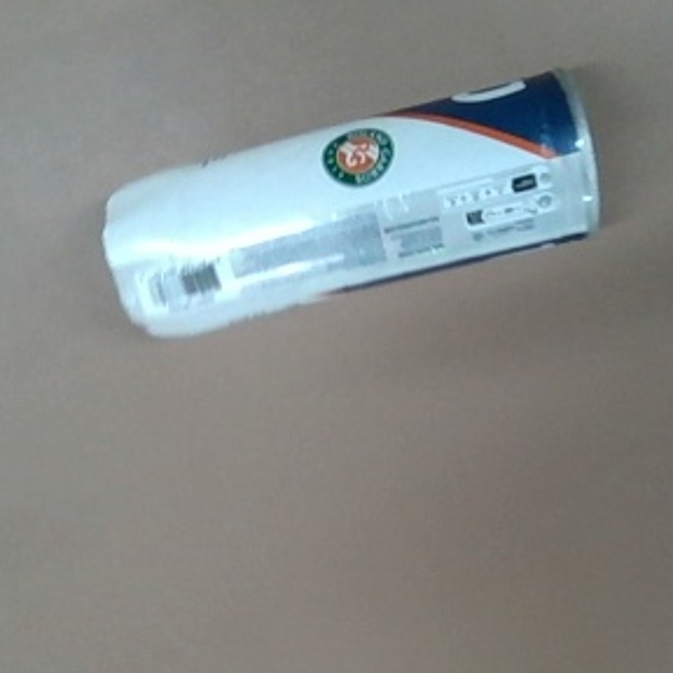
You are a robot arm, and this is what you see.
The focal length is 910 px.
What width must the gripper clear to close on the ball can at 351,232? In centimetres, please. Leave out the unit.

7

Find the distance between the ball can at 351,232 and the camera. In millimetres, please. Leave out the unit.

381

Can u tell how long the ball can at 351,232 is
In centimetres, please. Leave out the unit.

21

